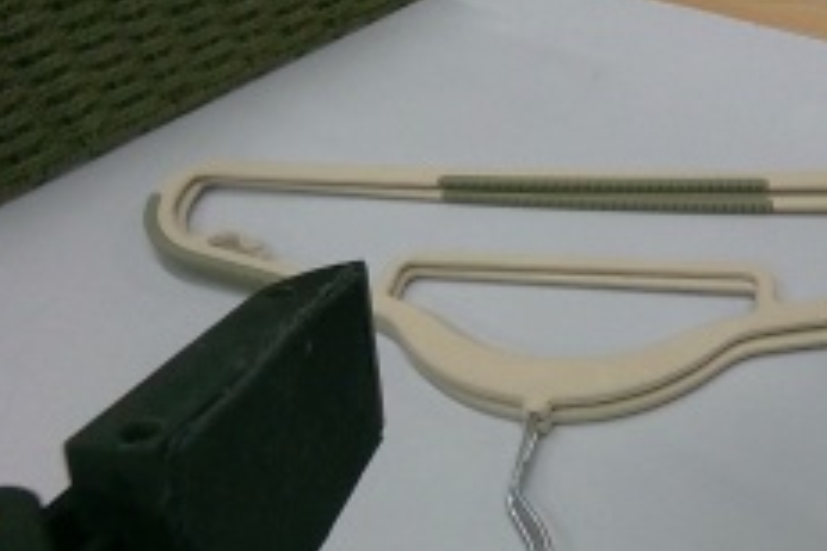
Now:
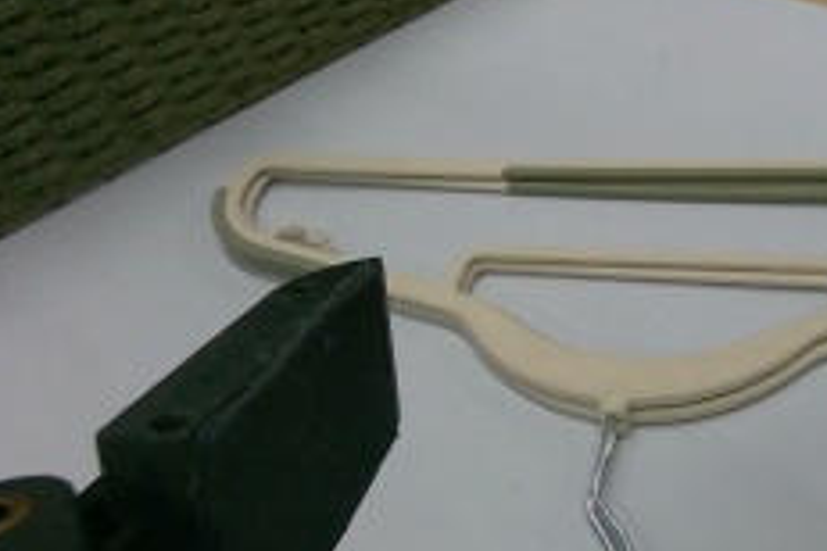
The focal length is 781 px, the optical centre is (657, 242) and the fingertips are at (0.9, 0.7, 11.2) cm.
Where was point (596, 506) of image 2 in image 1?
[516, 500]
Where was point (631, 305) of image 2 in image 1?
[558, 309]
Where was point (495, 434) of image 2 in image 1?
[421, 433]
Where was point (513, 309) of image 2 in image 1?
[443, 313]
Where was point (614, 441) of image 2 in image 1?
[536, 438]
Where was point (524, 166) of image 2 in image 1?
[459, 175]
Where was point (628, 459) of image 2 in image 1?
[549, 456]
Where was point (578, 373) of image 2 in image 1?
[503, 374]
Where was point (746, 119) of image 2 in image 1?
[676, 132]
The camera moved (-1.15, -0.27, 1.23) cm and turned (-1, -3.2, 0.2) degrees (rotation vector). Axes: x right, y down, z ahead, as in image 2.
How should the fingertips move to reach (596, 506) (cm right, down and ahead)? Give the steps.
Match in image 1: (516, 500)
Lens distortion: small
With the camera's turn undone = (516, 500) rotated by (1, 3.2, -0.2) degrees = (562, 483)
Disparity in x = 562 − 596 = -34 px
Pixels from centre = 562 − 657 = -95 px
Depth = (focal length × move right − pixels from centre × move ahead) ÷ disparity = (781 × (-1.15) − (-95) × 1.23) ÷ (-34) = (-898.15 − (-116.85)) ÷ (-34) = -781.3 ÷ (-34) = 23.0 cm
Right of the camera = (x − centre x) × depth ÷ focal length = (596 − 657) × 23.0 ÷ 781 = -1.8 cm
Down from the camera = (y − centre y) × depth ÷ focal length = (506 − 242) × 23.0 ÷ 781 = 7.8 cm
From the fingertips = (right, down, depth) − fingertips = (-1.8, 7.8, 23.0) − (0.9, 0.7, 11.2) = (-2.7, 7.1, 11.8) cm
Is that point where the fingertips would close? no
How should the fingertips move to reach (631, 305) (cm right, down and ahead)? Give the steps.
Match in image 1: (558, 309)
Lens distortion: small
With the camera's turn undone = (558, 309) rotated by (1, 3.2, -0.2) degrees = (602, 295)
Disparity in x = 602 − 631 = -29 px
Pixels from centre = 602 − 657 = -55 px
Depth = (focal length × move right − pixels from centre × move ahead) ÷ disparity = (781 × (-1.15) − (-55) × 1.23) ÷ (-29) = (-898.15 − (-67.65)) ÷ (-29) = -830.5 ÷ (-29) = 28.6 cm
Right of the camera = (x − centre x) × depth ÷ focal length = (631 − 657) × 28.6 ÷ 781 = -1.0 cm
Down from the camera = (y − centre y) × depth ÷ focal length = (305 − 242) × 28.6 ÷ 781 = 2.3 cm
From the fingertips = (right, down, depth) − fingertips = (-1.0, 2.3, 28.6) − (0.9, 0.7, 11.2) = (-1.9, 1.6, 17.4) cm
Is that point where the fingertips would close? no
